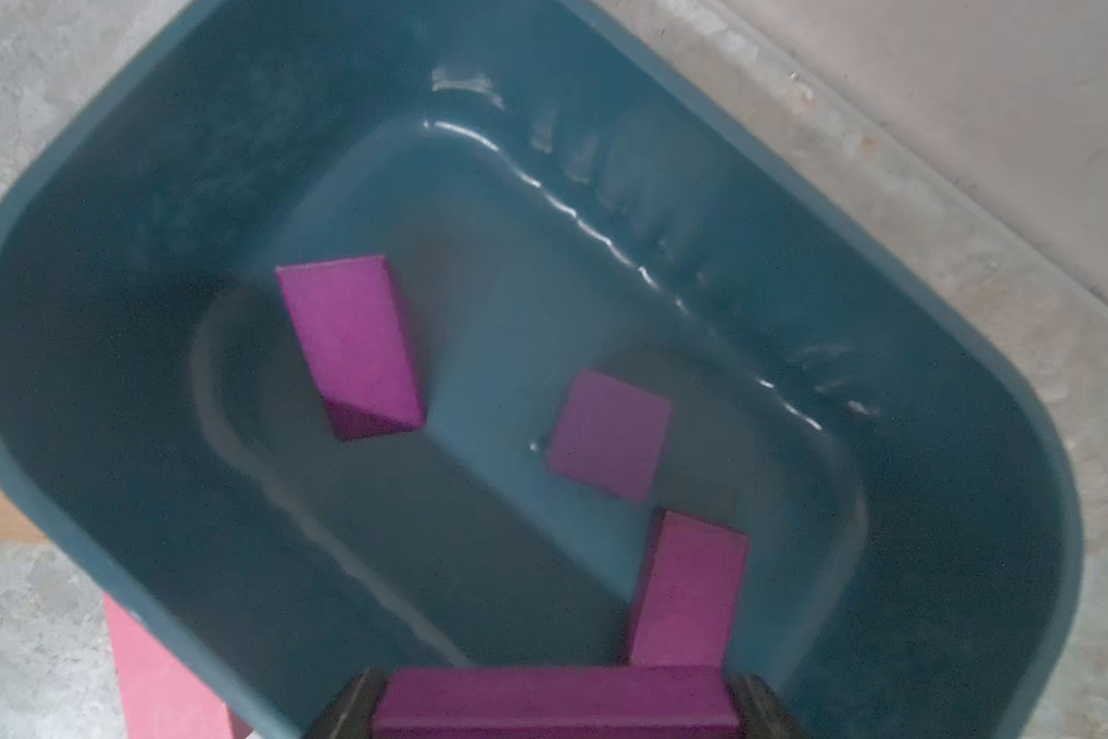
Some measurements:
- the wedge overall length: 5.4 centimetres
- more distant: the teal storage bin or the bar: the bar
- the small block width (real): 3.2 centimetres
